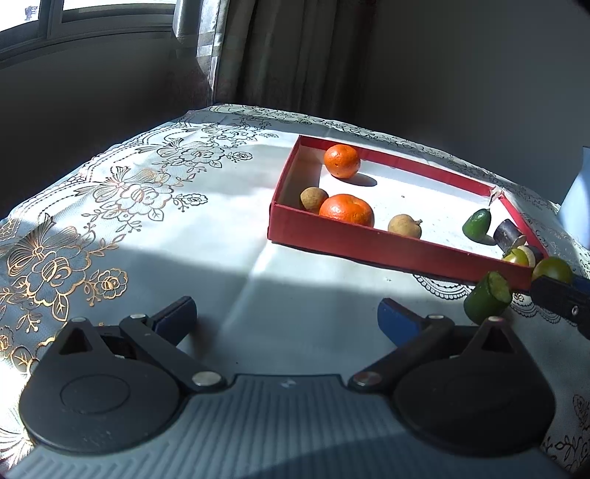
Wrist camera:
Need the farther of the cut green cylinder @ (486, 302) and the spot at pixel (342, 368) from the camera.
the cut green cylinder @ (486, 302)
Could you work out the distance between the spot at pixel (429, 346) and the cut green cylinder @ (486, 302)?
around 5.5 inches
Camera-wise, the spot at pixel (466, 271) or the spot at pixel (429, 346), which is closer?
the spot at pixel (429, 346)
